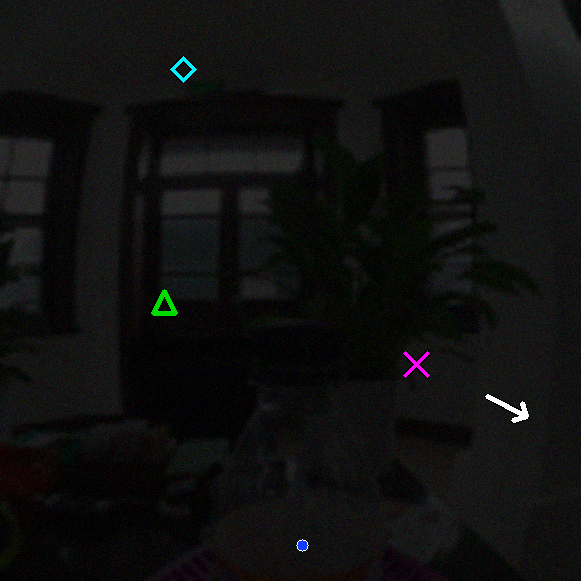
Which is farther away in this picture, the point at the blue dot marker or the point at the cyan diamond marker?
The point at the cyan diamond marker

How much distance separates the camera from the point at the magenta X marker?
Roughly 323 centimetres

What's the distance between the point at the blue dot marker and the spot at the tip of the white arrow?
Roughly 123 centimetres

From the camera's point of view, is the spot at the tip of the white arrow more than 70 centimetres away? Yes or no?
Yes

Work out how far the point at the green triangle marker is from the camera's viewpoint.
Roughly 371 centimetres

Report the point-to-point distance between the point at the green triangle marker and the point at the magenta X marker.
Roughly 228 centimetres

